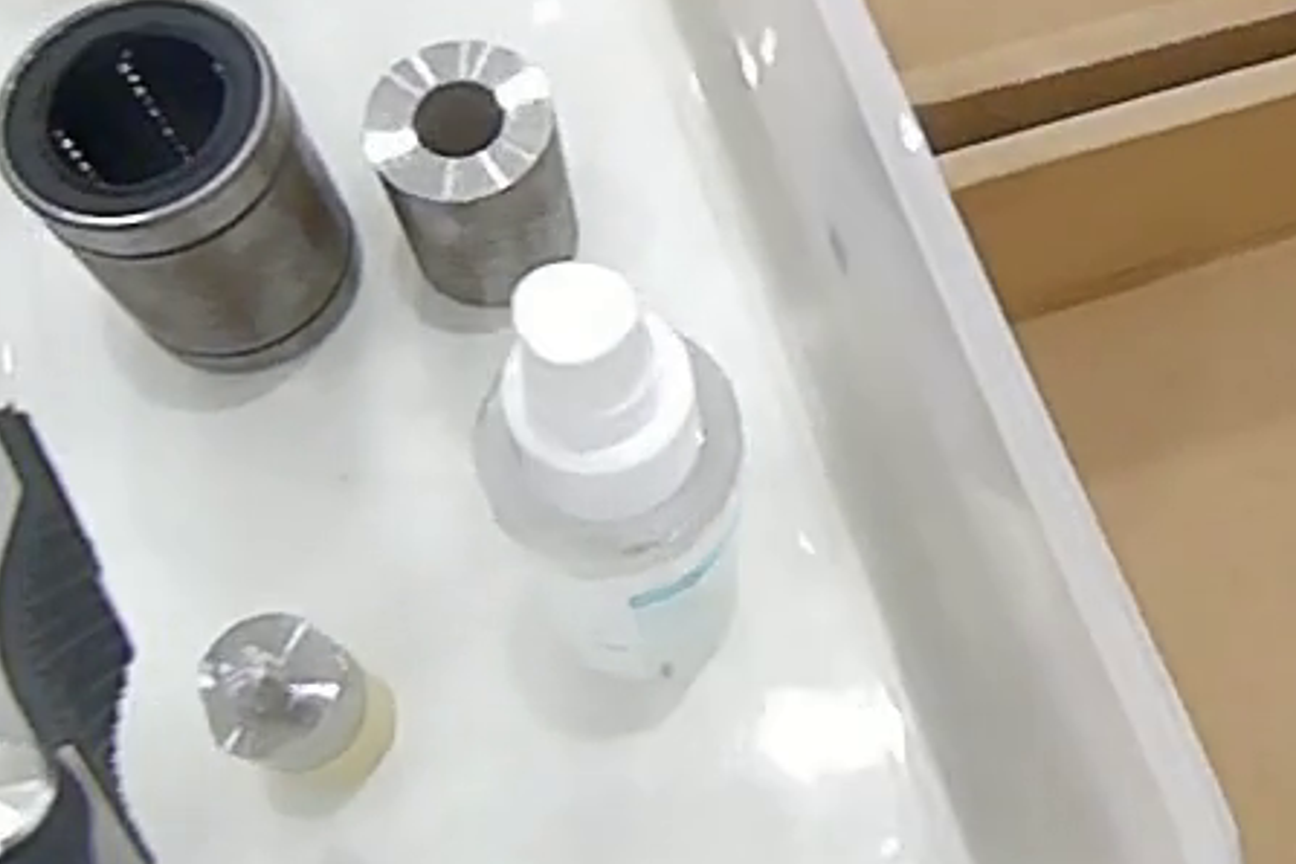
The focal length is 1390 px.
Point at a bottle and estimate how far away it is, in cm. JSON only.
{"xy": [607, 447], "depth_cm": 19.1}
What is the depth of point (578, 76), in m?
0.339
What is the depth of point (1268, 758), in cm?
27.7
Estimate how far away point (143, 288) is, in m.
0.265
